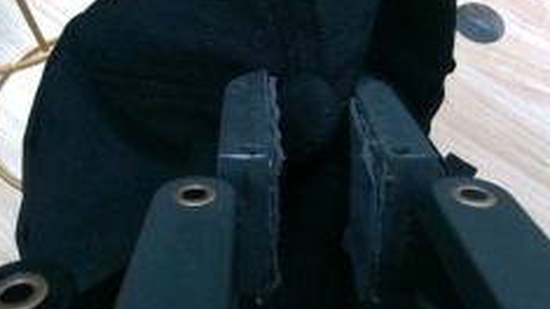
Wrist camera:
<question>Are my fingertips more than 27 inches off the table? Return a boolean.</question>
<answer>False</answer>
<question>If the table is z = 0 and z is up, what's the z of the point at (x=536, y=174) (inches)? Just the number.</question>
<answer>0.0</answer>
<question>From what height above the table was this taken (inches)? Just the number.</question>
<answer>15.1</answer>
